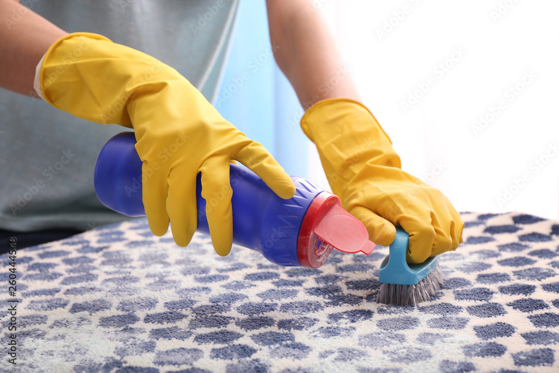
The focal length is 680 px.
is the scrub brush closer than 41cm to the camera
no

What's the distance to the yellow rubber glove at pixel [160, 131] from the camera position? [cm]
about 65.8cm

How far back from the lens is the blue detergent bottle? [cm]
about 63.6cm

In this picture, how far from the camera is the red bottle cap? [cm]
about 62.3cm

What distance is pixel [103, 182] from the camera at? [cm]
about 68.9cm

Which is closer to where the photo was taken from, pixel [112, 71] or pixel [364, 136]?
pixel [112, 71]

Say the depth of pixel [359, 199]. [cm]
about 76.1cm

